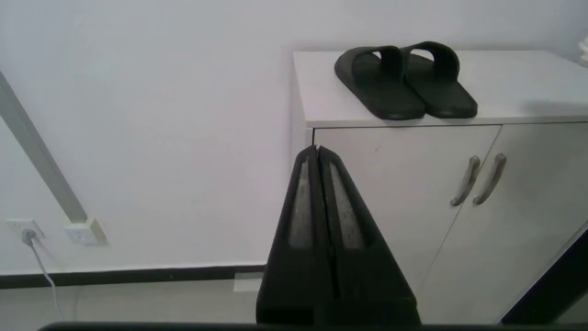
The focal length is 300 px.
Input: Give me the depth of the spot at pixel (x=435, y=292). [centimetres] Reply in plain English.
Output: Roughly 62.7 cm from the viewpoint.
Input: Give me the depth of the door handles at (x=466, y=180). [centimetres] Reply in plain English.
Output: Roughly 41.3 cm from the viewpoint.
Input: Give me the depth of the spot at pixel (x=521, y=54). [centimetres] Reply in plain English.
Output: Roughly 58.0 cm from the viewpoint.
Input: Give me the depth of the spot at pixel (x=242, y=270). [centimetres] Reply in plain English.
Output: Roughly 92.7 cm from the viewpoint.
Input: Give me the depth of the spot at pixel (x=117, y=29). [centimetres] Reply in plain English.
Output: Roughly 51.1 cm from the viewpoint.
